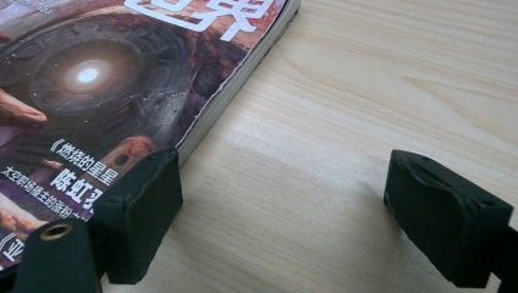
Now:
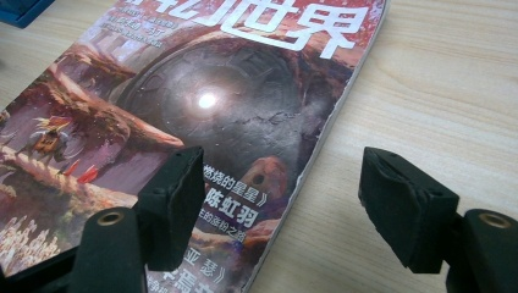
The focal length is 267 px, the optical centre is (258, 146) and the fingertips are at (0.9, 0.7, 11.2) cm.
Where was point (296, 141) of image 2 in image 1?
[173, 120]
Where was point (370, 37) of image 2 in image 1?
[271, 22]
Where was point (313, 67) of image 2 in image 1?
[210, 48]
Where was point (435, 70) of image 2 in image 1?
[337, 63]
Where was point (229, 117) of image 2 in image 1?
[107, 93]
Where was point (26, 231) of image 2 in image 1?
out of view
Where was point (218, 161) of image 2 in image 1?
[82, 139]
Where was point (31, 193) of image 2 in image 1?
out of view
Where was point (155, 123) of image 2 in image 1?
[18, 94]
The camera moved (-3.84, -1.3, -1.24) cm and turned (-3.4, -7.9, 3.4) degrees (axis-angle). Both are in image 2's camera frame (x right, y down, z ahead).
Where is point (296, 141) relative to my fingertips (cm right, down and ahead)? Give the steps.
In image 1: (173, 120)
Lens distortion: small
With the camera's turn undone = (173, 120) rotated by (3.4, 7.9, -3.4) degrees = (210, 109)
Parallax in x = 210 - 296 = -86 px
Pixels from centre = 210 - 258 = -48 px
Depth = (focal length * move right - pixels from centre * move ahead) / parallax = (267 * (-3.84) - (-48) * (-1.24)) / (-86) = (-1025.28 - 59.52) / (-86) = -1084.8 / (-86) = 12.6 cm
Right of the camera = (x - centre x) * depth / focal length = (296 - 258) * 12.6 / 267 = 1.8 cm
Down from the camera = (y - centre y) * depth / focal length = (141 - 146) * 12.6 / 267 = -0.2 cm
From the fingertips = (right, down, depth) - fingertips = (1.8, -0.2, 12.6) - (0.9, 0.7, 11.2) = (0.9, -0.9, 1.4) cm
Between the fingers? no
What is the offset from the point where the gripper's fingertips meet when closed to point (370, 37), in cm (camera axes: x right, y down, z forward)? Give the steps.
In image 1: (271, 22)
Lens distortion: small
With the camera's turn undone = (271, 22) rotated by (3.4, 7.9, -3.4) degrees = (301, -2)
Parallax in x = 301 - 370 = -69 px
Pixels from centre = 301 - 258 = 43 px
Depth = (focal length * move right - pixels from centre * move ahead) / parallax = (267 * (-3.84) - 43 * (-1.24)) / (-69) = (-1025.28 - (-53.32)) / (-69) = -971.96 / (-69) = 14.1 cm
Right of the camera = (x - centre x) * depth / focal length = (370 - 258) * 14.1 / 267 = 5.9 cm
Down from the camera = (y - centre y) * depth / focal length = (37 - 146) * 14.1 / 267 = -5.8 cm
From the fingertips = (right, down, depth) - fingertips = (5.9, -5.8, 14.1) - (0.9, 0.7, 11.2) = (5.0, -6.5, 2.9) cm
Between the fingers? no
